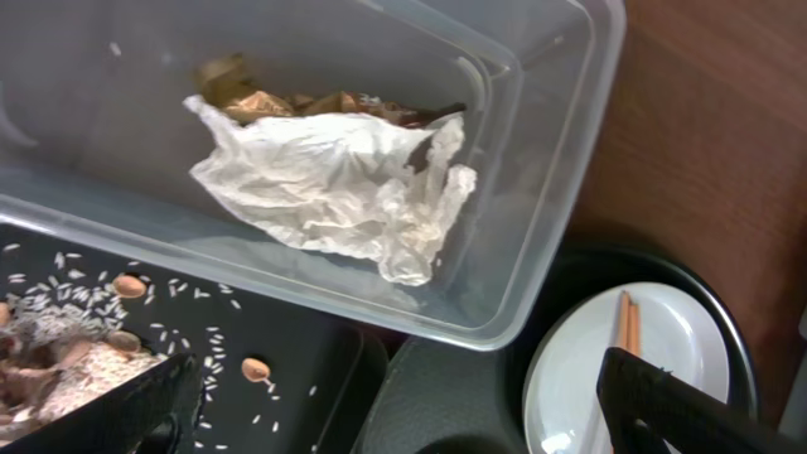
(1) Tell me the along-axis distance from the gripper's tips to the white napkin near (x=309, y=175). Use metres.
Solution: Around 0.160 m to go.
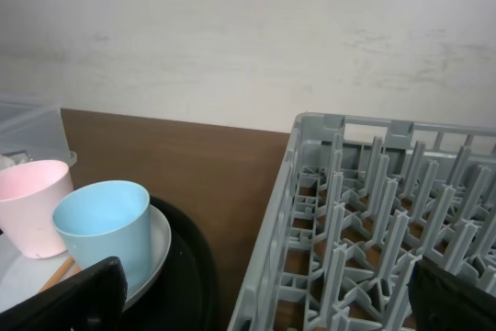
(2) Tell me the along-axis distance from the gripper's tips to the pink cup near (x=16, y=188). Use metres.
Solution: Around 0.196 m to go.
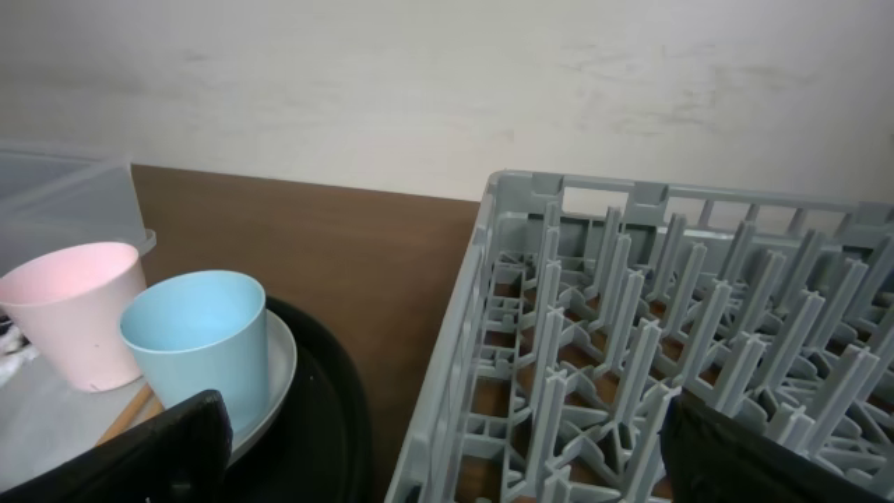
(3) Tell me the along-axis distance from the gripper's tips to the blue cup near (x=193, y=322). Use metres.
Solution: Around 0.170 m to go.
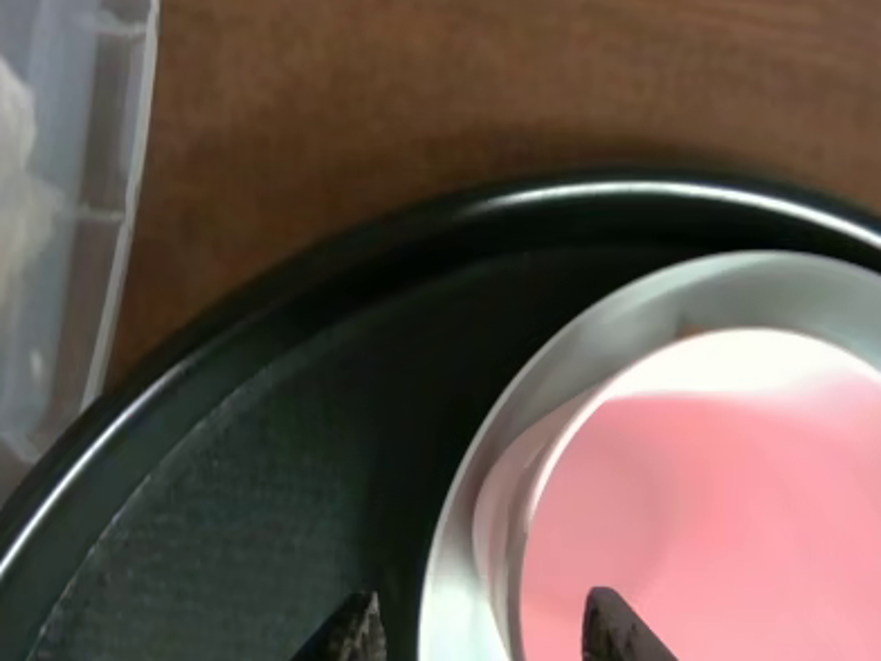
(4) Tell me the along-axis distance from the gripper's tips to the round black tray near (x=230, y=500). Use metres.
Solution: Around 0.072 m to go.
